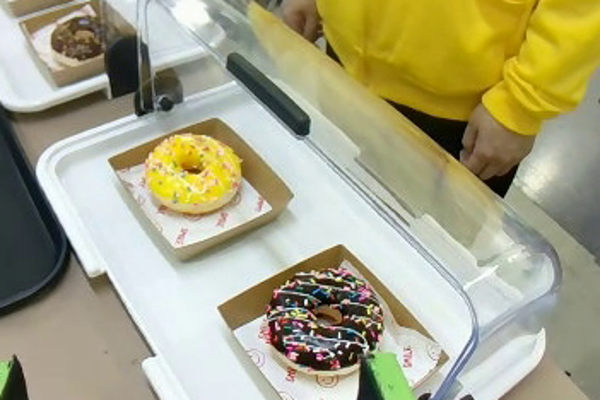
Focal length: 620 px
How much distance separates the camera from the donut @ (x=323, y=317)? 467 millimetres
How wide is the donut @ (x=323, y=317), for grasping purposes? 90 millimetres
